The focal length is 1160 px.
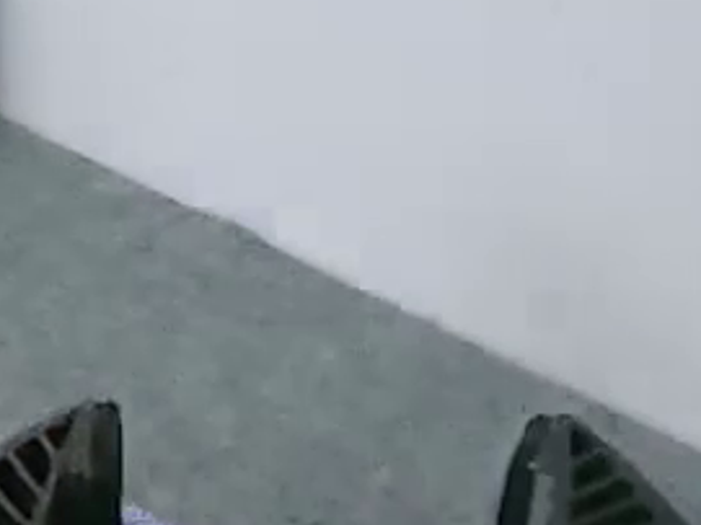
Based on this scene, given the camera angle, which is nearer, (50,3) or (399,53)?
(399,53)

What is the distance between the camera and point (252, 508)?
1.436 feet

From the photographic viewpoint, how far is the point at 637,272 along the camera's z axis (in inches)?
19.54

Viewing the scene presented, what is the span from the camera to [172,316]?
1.698 ft

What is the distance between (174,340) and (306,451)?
0.268ft

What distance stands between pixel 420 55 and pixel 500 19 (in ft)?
0.133

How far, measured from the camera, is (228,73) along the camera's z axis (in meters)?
0.558

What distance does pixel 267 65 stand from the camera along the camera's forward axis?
544mm

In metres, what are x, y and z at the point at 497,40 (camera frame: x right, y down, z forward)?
(0.059, -0.090, 0.479)

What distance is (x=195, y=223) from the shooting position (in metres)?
0.577

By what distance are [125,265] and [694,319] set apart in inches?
9.82

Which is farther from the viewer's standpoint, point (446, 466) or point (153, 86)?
point (153, 86)

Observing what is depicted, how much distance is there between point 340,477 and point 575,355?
13.2 cm

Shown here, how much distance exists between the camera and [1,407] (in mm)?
456

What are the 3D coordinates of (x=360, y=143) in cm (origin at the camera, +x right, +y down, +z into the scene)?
(0.5, -5.5, 53.6)

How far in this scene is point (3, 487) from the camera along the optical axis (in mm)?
112

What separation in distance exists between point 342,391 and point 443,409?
0.139 feet

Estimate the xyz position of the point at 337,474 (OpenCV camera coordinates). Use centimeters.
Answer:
(-0.5, 8.2, 45.8)

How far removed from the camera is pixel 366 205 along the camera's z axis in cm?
55.1

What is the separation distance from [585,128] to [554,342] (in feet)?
0.343

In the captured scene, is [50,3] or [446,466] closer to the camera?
[446,466]
